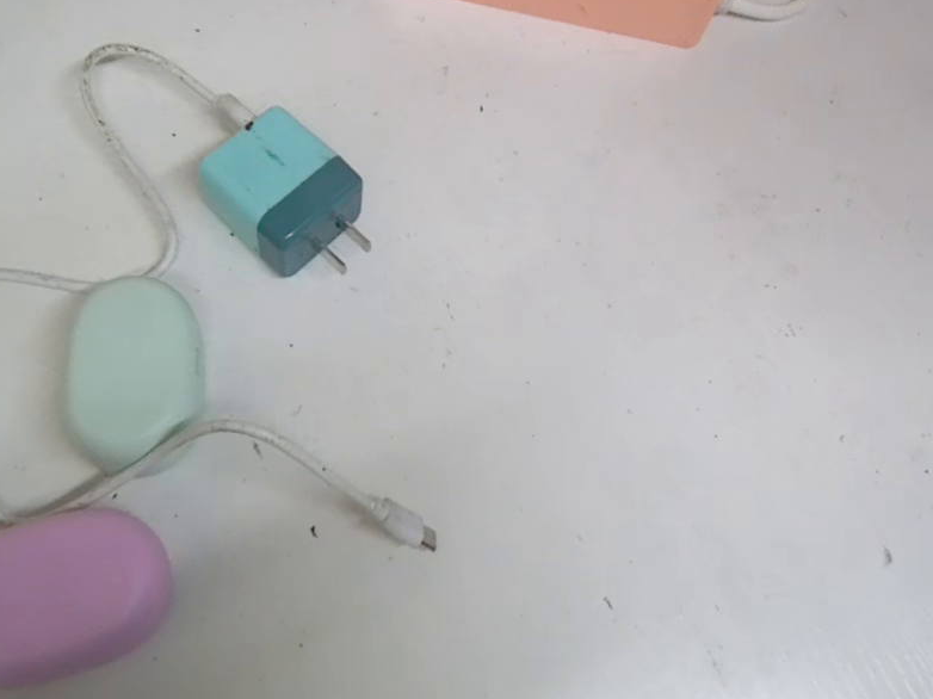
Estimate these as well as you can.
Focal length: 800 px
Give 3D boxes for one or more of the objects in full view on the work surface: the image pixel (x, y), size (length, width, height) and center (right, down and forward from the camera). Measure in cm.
teal charger plug: [284, 193], [5.3, 4.1, 2.7], [-6.5, -4.9, 28.9] cm

